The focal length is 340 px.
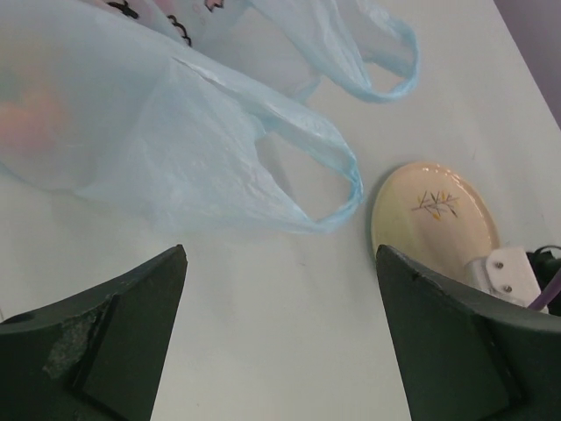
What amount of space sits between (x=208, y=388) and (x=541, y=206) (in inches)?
22.44

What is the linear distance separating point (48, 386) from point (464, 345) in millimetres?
88

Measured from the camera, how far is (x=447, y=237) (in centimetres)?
44.9

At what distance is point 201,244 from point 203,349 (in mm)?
98

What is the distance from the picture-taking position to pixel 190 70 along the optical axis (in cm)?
21.5

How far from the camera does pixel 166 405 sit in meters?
0.291

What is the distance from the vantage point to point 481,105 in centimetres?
56.4

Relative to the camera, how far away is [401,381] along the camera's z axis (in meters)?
0.376

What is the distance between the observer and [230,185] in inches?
8.32

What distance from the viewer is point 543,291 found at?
0.936 ft

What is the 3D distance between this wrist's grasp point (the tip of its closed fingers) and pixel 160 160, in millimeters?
110

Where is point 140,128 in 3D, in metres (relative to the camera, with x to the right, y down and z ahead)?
(-0.091, -0.053, 0.219)

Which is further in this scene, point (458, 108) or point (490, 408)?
point (458, 108)

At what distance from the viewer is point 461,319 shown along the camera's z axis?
80 mm

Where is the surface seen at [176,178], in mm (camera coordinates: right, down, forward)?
(-66, -20, 211)

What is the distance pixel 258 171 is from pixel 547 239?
1.782 feet

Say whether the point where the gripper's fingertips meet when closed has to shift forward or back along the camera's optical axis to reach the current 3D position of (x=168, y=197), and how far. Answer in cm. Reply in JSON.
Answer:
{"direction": "forward", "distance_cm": 6.0}

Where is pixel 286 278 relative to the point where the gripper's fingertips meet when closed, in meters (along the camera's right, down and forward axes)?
(0.005, 0.053, 0.210)

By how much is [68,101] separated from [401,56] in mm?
238

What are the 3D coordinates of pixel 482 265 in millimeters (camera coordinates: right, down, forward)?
(169, 46, 289)

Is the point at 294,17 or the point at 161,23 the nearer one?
the point at 294,17

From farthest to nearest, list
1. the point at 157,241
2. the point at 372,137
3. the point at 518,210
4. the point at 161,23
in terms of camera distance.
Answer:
the point at 518,210 > the point at 372,137 > the point at 157,241 > the point at 161,23

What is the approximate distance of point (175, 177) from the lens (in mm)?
211

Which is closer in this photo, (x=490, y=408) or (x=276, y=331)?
(x=490, y=408)

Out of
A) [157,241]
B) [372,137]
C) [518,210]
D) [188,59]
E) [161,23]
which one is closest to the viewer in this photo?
[188,59]

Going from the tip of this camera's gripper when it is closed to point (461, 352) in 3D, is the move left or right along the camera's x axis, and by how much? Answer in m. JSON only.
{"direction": "right", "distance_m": 0.044}

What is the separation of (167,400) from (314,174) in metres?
0.271
